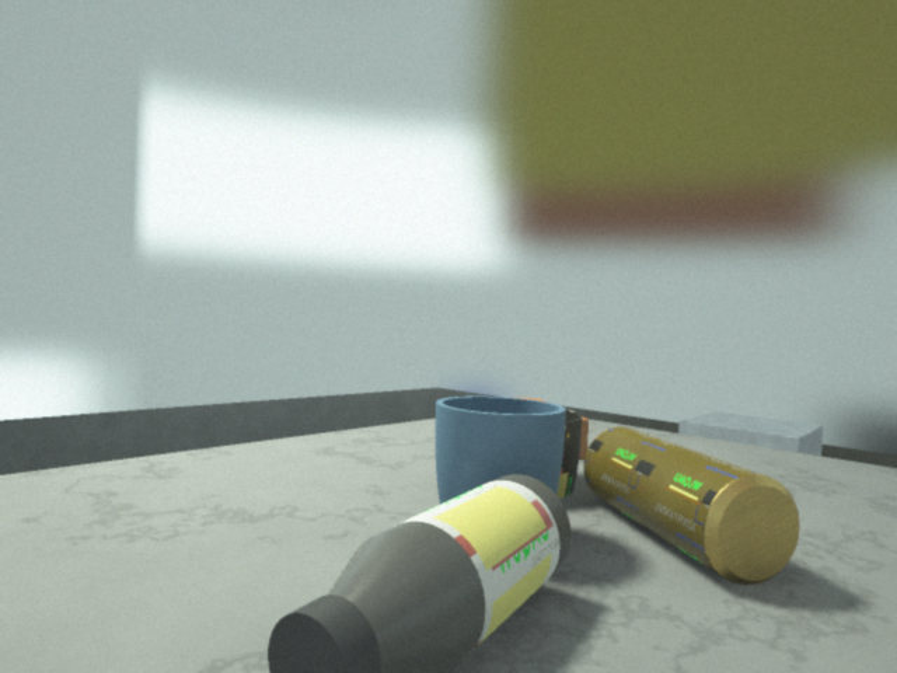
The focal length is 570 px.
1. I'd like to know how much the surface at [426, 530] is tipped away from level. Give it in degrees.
7 deg.
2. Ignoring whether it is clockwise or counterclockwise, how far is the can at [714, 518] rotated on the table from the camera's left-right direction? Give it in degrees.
78 deg.
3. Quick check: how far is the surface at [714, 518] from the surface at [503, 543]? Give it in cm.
12 cm.
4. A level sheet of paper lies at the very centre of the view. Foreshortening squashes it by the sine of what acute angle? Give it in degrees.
1 deg.
